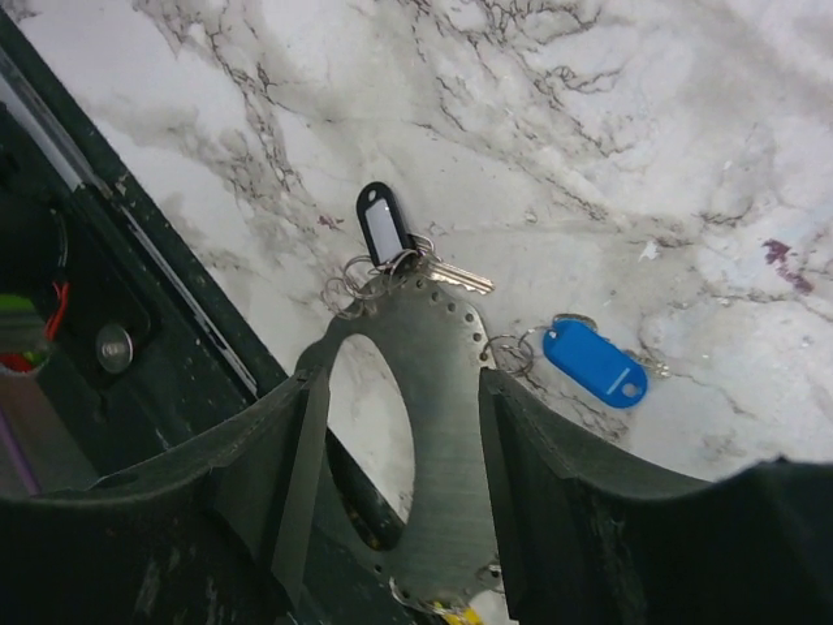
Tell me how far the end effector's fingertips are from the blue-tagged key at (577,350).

Roughly 10.5 centimeters.

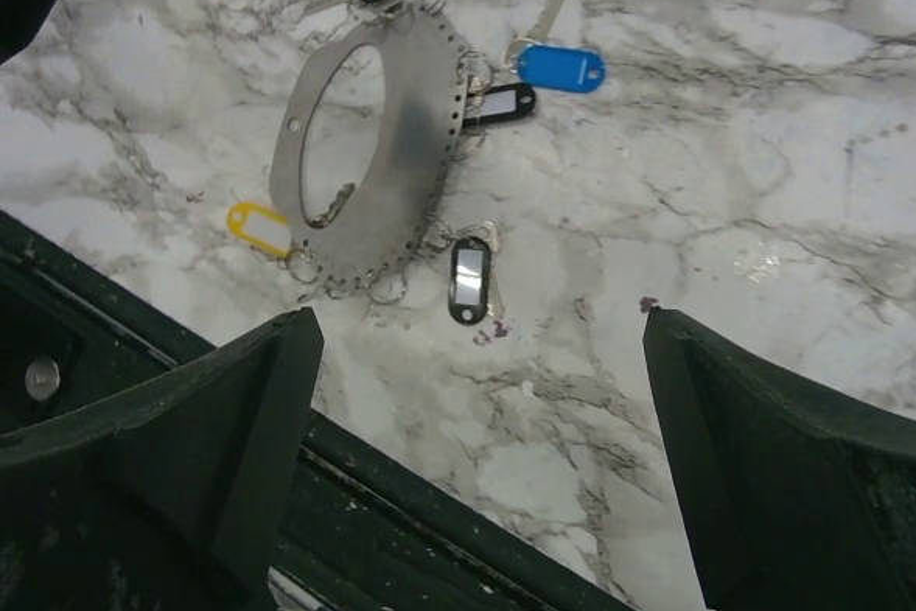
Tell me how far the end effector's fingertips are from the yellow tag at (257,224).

Roughly 27.3 centimeters.

